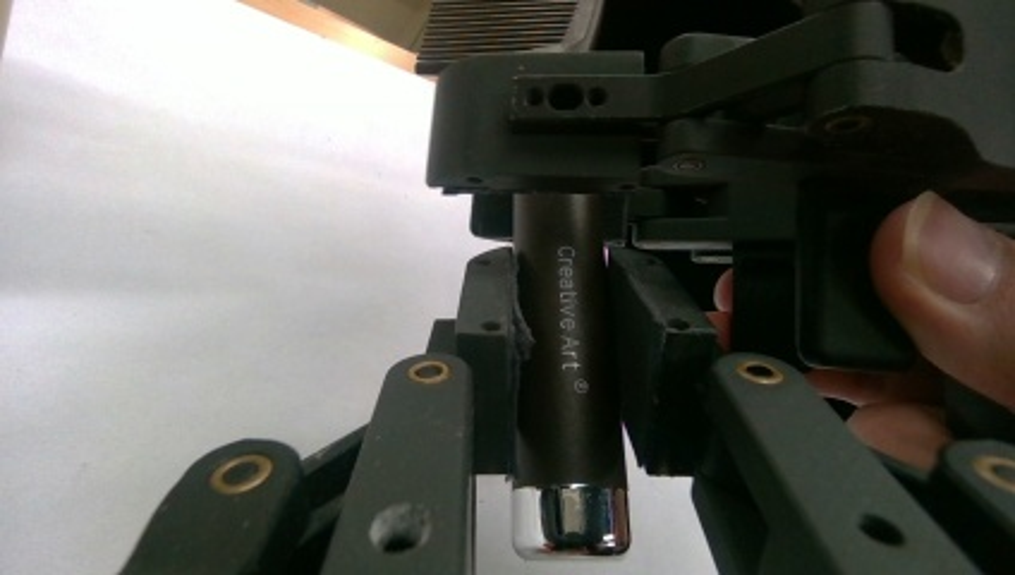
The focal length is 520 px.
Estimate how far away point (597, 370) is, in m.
0.088
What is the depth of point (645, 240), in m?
0.125
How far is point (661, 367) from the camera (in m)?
0.074
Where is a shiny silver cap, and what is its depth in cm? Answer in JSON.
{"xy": [568, 518], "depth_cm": 7.9}
